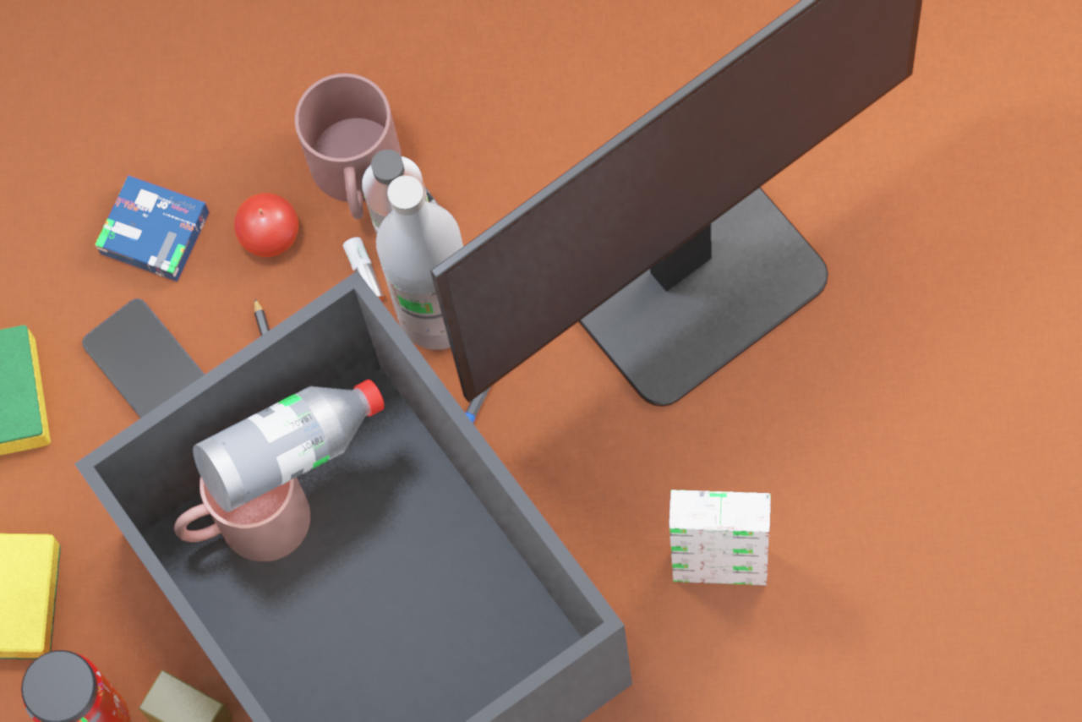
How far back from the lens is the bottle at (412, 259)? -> 2.66 meters
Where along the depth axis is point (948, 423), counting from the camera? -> 2.80 meters
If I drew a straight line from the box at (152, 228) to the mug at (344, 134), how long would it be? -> 0.21 meters
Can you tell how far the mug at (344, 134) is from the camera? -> 2.93 meters
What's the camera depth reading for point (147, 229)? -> 2.88 meters
